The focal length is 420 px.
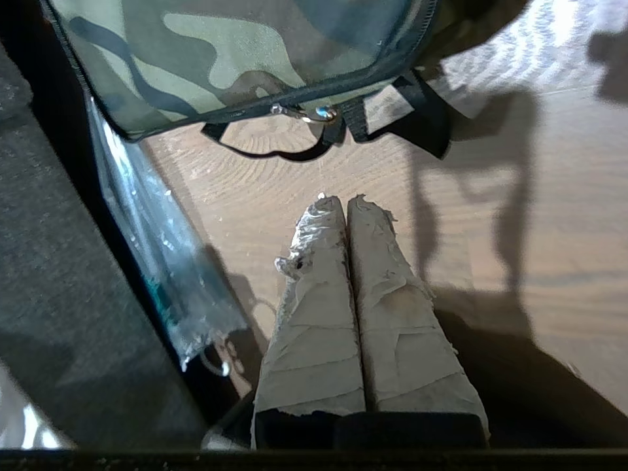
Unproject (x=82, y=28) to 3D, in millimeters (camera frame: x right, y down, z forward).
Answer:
(-187, -167, 337)

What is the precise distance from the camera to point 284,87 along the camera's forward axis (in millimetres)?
278

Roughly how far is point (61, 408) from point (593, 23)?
81.1 cm

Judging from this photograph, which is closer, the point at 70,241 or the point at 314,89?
the point at 314,89

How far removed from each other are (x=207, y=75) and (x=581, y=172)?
31.3cm

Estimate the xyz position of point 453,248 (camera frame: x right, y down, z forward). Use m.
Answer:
(0.151, 0.014, 0.463)

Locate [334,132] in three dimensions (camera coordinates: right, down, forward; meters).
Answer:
(0.022, -0.111, 0.458)

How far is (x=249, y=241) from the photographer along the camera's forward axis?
0.65 meters

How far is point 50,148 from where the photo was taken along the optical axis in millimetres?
631

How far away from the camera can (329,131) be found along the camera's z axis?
18.18 inches

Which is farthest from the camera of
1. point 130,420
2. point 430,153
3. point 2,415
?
point 130,420

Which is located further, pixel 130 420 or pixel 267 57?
pixel 130 420

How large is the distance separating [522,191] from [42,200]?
0.64 metres

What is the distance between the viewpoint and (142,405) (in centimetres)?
75.8

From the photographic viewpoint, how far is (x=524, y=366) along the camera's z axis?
49.1 cm

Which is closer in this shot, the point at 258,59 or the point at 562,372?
the point at 258,59

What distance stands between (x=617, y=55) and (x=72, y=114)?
73.6 centimetres

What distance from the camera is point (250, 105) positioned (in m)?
0.30

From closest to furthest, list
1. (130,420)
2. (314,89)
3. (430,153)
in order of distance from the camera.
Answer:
1. (314,89)
2. (430,153)
3. (130,420)

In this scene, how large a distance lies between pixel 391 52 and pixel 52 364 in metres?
0.67

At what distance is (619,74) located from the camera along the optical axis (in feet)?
1.02

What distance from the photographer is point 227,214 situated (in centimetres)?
64.8

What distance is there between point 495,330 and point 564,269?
0.380 feet
